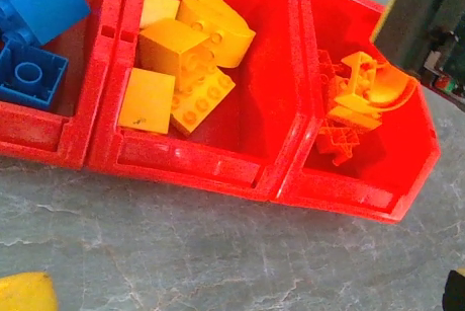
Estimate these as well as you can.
Q: Would shoving the blue brick at [25, 77] leftward bring it closer to the middle of the picture?
A: no
Q: Dragging the mouse pointer from the blue brick at [25, 77] to the yellow brick at [193, 104] in this image, which way would it move, left or right?
A: right
